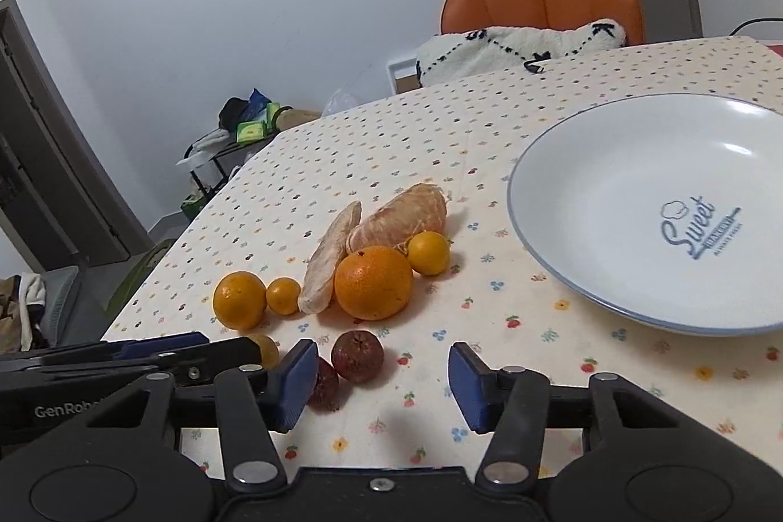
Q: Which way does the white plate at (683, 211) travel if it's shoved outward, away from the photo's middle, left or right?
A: Right.
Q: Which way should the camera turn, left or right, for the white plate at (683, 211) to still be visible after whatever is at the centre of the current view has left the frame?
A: Right.
